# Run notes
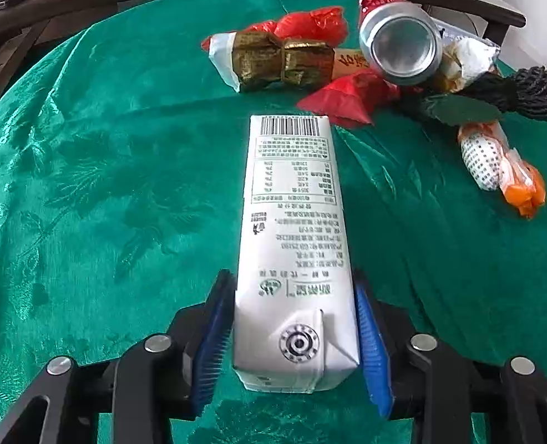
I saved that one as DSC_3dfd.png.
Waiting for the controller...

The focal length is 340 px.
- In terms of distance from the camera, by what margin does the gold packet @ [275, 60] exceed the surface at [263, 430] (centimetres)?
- 10.5 cm.
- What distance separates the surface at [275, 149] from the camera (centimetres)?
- 14.4 cm.
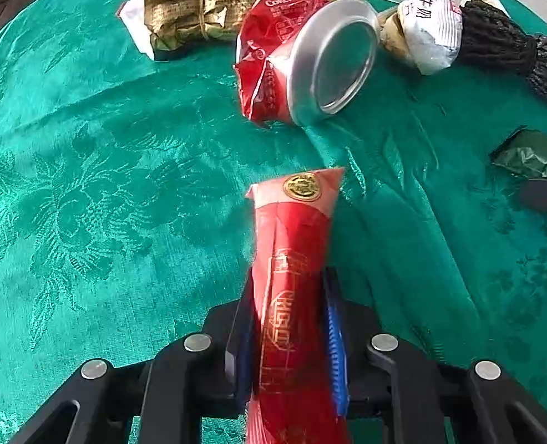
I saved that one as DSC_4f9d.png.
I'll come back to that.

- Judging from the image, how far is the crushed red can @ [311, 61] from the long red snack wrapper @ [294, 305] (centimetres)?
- 8.9 cm.
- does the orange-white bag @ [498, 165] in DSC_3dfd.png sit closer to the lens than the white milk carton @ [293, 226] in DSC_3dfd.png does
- No.
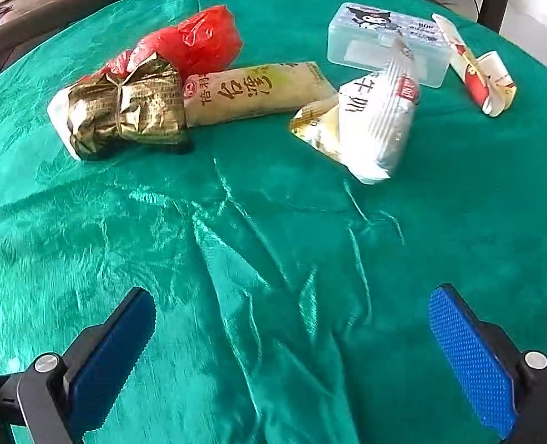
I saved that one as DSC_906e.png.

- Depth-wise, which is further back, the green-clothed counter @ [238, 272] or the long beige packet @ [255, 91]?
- The long beige packet.
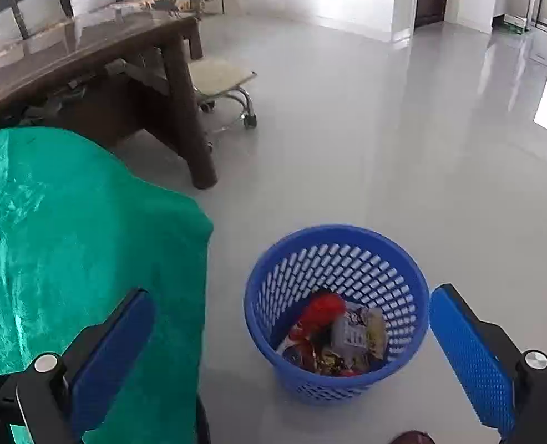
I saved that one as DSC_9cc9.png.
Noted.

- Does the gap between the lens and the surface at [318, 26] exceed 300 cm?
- No.
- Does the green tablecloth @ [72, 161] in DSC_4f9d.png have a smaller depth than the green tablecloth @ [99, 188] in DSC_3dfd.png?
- Yes.
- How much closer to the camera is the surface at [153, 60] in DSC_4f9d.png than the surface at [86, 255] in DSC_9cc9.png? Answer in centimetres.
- 4.1 cm.
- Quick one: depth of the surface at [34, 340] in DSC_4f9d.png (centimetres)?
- 11.6 cm.
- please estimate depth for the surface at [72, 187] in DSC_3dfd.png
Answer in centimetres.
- 18.3 cm.
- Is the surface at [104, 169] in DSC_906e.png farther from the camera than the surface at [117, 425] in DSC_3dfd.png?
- Yes.
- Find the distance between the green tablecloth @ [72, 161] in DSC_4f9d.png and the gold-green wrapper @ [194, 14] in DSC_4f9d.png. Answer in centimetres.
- 10.7 cm.
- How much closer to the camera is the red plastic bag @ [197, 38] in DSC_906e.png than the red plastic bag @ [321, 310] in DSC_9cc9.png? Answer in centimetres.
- 41.6 cm.
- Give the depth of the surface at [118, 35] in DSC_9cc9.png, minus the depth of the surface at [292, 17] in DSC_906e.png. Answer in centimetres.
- 33.0 cm.
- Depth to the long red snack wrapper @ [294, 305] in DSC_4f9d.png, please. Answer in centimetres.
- 9.7 cm.
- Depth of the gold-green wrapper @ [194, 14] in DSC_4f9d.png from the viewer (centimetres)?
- 16.7 cm.
